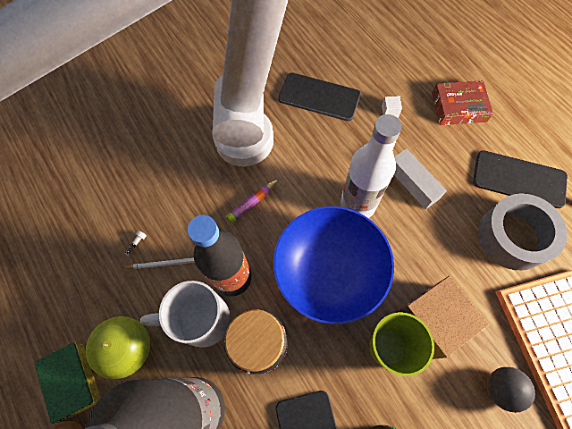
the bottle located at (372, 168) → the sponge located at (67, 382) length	50.2 cm
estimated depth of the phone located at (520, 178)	68.4 cm
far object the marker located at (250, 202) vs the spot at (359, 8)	the spot at (359, 8)
